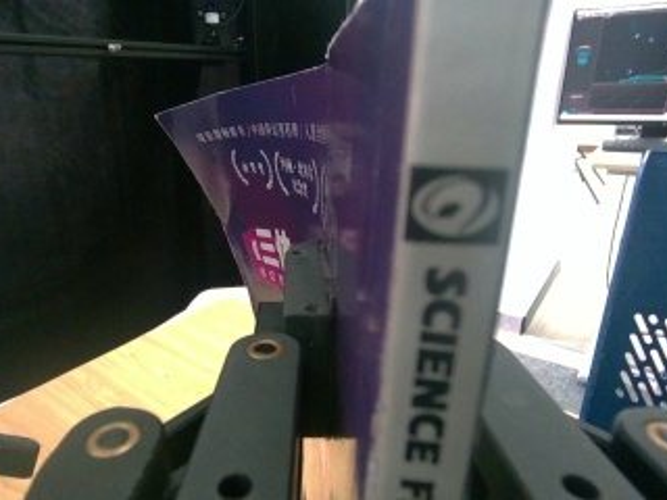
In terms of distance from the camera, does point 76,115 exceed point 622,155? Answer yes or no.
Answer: no
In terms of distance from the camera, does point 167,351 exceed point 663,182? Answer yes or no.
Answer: yes
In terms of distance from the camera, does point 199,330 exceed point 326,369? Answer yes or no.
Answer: yes
